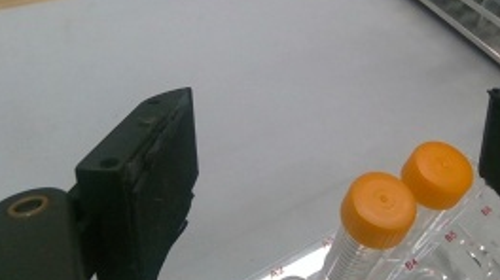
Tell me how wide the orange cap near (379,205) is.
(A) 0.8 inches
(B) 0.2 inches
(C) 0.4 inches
A
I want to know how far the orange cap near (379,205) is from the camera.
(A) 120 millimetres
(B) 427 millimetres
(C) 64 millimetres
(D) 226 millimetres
A
